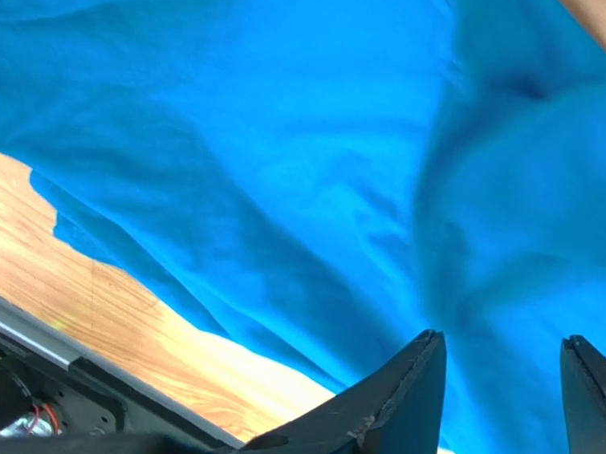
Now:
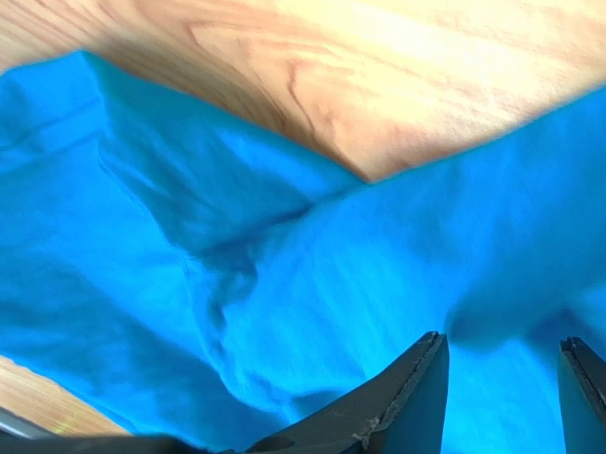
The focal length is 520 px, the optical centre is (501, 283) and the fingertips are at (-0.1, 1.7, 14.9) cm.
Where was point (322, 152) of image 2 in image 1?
[589, 32]
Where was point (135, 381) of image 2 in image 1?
[244, 261]
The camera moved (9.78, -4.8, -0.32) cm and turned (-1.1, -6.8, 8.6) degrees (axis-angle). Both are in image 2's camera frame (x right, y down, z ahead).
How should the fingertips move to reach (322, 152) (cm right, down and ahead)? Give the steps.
Same point in image 1: (589, 32)
Lens distortion: small
Without the rotation = (589, 32) rotated by (1.1, 6.8, -8.6) degrees = (614, -2)
Shift in x = 614 − 322 = 292 px
Pixels from centre = 614 − 501 = 113 px
Depth = (focal length × move right − pixels from centre × move ahead) / shift = (520 × 9.78 − 113 × (-0.32)) / 292 = (5085.6 − (-36.16)) / 292 = 5121.76 / 292 = 17.5 cm
Right of the camera = (x − centre x) × depth / focal length = (322 − 501) × 17.5 / 520 = -6.0 cm
Down from the camera = (y − centre y) × depth / focal length = (152 − 283) × 17.5 / 520 = -4.4 cm
From the fingertips = (right, down, depth) − fingertips = (-6.0, -4.4, 17.5) − (-0.1, 1.7, 14.9) = (-5.9, -6.1, 2.6) cm
Between the fingers? no
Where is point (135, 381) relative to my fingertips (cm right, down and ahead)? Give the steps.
Same point in image 1: (244, 261)
Lens distortion: small
Without the rotation = (244, 261) rotated by (1.1, 6.8, -8.6) degrees = (316, 285)
Shift in x = 316 − 135 = 181 px
Pixels from centre = 316 − 501 = -185 px
Depth = (focal length × move right − pixels from centre × move ahead) / shift = (520 × 9.78 − (-185) × (-0.32)) / 181 = (5085.6 − 59.2) / 181 = 5026.4 / 181 = 27.8 cm
Right of the camera ≈ -19.9 cm
Down from the camera ≈ 5.3 cm
From the fingertips = (right, down, depth) − fingertips = (-19.9, 5.3, 27.8) − (-0.1, 1.7, 14.9) = (-19.8, 3.6, 12.9) cm
Between the fingers? no
